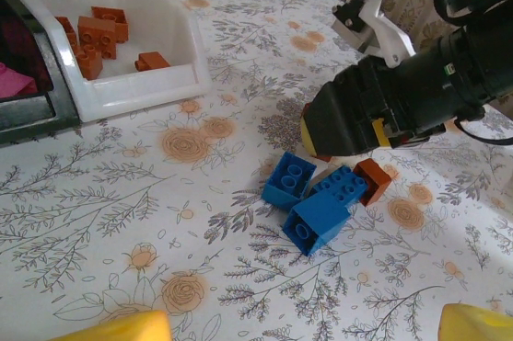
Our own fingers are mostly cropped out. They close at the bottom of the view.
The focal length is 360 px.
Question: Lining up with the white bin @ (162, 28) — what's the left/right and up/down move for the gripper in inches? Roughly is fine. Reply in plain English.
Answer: 5 inches to the left and 3 inches up should do it.

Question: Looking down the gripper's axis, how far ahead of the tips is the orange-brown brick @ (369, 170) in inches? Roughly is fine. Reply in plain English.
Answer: About 9 inches along the axis.

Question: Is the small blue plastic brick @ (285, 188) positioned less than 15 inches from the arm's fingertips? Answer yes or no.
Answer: yes

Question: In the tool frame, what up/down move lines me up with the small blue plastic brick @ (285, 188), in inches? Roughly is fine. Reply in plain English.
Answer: The TCP, moving up or down in the gripper's frame to center on the small blue plastic brick @ (285, 188), needs to go 2 inches down.

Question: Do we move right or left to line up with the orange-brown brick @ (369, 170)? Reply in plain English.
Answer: right

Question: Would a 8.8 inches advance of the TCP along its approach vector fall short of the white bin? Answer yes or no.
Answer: yes

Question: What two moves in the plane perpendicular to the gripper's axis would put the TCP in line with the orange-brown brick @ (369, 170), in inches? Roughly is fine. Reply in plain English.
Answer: To center the orange-brown brick @ (369, 170) on the tool axis, the gripper moves 3 inches to the right and 2 inches down.

